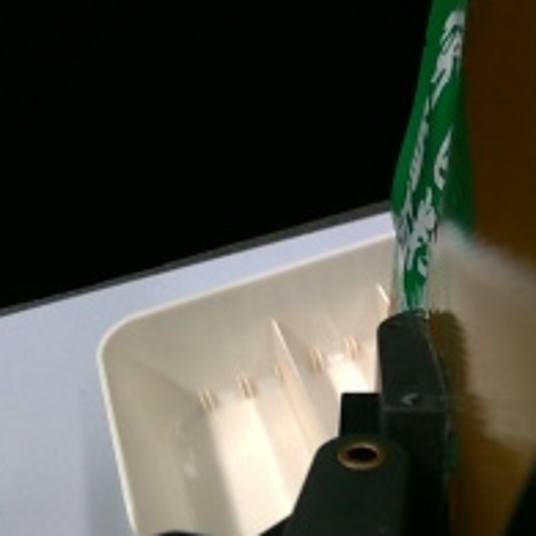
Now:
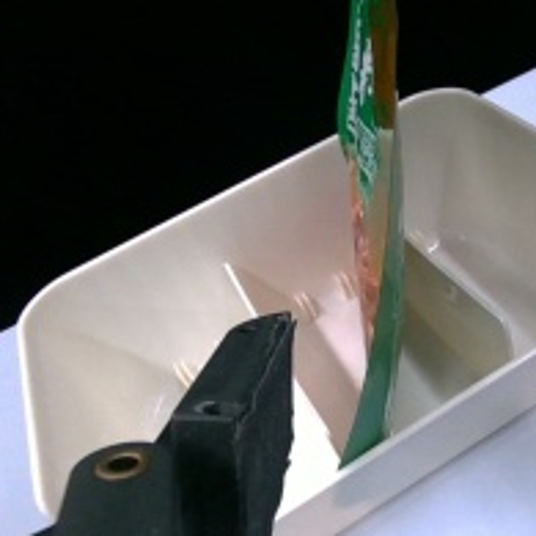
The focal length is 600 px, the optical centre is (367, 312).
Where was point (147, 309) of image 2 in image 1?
[192, 345]
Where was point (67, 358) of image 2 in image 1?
[126, 381]
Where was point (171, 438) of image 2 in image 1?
on the gripper
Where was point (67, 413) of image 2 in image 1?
[130, 435]
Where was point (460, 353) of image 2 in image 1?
hidden
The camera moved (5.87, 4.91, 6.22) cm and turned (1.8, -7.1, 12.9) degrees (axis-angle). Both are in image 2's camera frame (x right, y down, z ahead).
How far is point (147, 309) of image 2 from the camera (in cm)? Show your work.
Match in image 1: (192, 345)
Lens distortion: small
Without the rotation = (192, 345) rotated by (-1.8, 7.1, -12.9) degrees = (283, 392)
Shift in x = 283 - 147 = 136 px
Pixels from centre = 283 - 367 = -84 px
Depth = (focal length · move right - pixels from centre · move ahead) / shift = (600 · 5.87 - (-84) · 6.22) / 136 = (3522 - (-522.48)) / 136 = 4044.48 / 136 = 29.7 cm
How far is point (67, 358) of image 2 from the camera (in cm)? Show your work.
Match in image 1: (126, 381)
Lens distortion: small
Without the rotation = (126, 381) rotated by (-1.8, 7.1, -12.9) degrees = (230, 439)
Shift in x = 230 - 67 = 163 px
Pixels from centre = 230 - 367 = -137 px
Depth = (focal length · move right - pixels from centre · move ahead) / shift = (600 · 5.87 - (-137) · 6.22) / 163 = (3522 - (-852.14)) / 163 = 4374.14 / 163 = 26.8 cm
